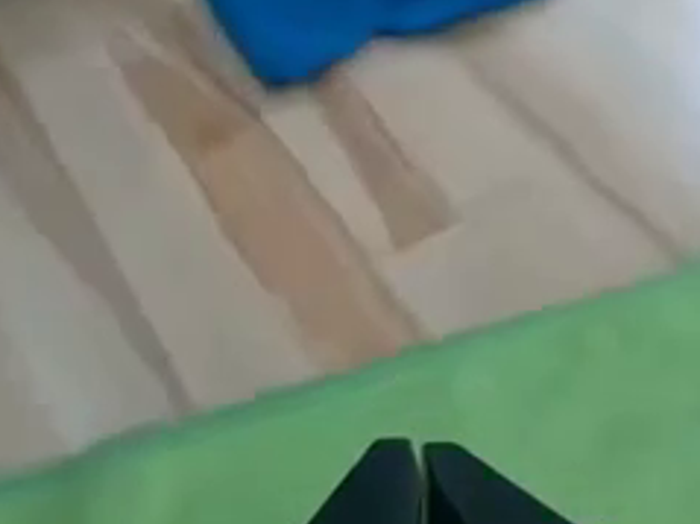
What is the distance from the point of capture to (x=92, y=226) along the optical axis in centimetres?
39.7

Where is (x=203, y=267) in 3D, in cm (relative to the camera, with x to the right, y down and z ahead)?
(-5.8, 0.3, 38.1)

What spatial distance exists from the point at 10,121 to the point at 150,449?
192mm

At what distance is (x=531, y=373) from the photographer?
34.3cm

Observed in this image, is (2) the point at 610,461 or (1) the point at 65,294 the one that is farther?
(1) the point at 65,294

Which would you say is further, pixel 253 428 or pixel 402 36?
pixel 402 36

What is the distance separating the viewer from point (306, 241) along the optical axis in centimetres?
38.8

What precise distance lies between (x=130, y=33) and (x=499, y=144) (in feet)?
0.635

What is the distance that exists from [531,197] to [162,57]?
193 mm

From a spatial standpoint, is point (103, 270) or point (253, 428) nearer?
point (253, 428)

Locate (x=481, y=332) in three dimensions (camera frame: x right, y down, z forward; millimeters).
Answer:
(49, 27, 355)

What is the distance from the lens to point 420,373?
0.345 metres

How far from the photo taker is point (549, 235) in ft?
1.262

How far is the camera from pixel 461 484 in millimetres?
90

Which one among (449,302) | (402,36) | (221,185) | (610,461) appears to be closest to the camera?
(610,461)

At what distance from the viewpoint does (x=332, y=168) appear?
41.3 centimetres

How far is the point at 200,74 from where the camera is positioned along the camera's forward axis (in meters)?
0.457

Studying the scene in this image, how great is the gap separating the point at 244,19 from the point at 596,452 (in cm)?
26.8

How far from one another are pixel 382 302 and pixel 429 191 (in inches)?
2.42

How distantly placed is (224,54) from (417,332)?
187 millimetres

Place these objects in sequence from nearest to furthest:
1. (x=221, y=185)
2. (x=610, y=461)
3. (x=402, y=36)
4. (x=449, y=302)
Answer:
(x=610, y=461) → (x=449, y=302) → (x=221, y=185) → (x=402, y=36)

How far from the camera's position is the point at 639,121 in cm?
42.3

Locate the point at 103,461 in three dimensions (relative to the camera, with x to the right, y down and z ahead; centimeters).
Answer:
(-8.5, 6.9, 32.7)
